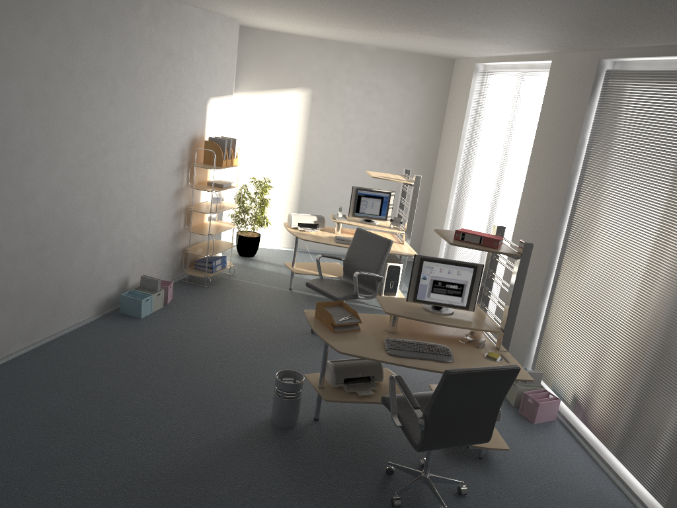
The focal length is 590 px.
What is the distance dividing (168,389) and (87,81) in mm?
2604

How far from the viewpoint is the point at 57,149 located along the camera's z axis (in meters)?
4.69

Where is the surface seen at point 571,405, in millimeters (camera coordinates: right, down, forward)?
(1959, 1270, 4928)

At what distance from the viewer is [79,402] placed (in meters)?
4.22

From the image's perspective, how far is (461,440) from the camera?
346cm

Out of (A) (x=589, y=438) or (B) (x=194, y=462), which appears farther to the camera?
(A) (x=589, y=438)

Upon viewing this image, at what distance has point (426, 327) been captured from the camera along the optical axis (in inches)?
179

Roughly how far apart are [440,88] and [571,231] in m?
3.88

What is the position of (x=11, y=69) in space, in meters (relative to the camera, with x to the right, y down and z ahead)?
(-2.31, -1.30, 4.14)

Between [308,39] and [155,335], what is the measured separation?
4571 mm

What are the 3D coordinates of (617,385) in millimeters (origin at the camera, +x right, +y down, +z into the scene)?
(2086, 985, 4378)

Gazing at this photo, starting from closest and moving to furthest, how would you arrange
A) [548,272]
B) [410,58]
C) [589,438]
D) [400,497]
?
[400,497], [589,438], [548,272], [410,58]

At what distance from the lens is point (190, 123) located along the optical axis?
21.1 ft

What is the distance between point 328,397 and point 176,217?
3271 millimetres

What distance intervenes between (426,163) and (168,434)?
583 cm

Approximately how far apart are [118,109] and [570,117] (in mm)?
4044

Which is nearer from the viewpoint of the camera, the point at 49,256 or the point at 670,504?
the point at 670,504

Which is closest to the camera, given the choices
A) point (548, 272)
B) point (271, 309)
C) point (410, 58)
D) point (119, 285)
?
point (548, 272)

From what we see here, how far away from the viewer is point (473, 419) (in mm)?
3434

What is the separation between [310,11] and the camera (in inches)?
196

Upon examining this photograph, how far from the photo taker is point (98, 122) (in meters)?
5.07

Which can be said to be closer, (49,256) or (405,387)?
(405,387)

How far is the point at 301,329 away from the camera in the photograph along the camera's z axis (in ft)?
19.6
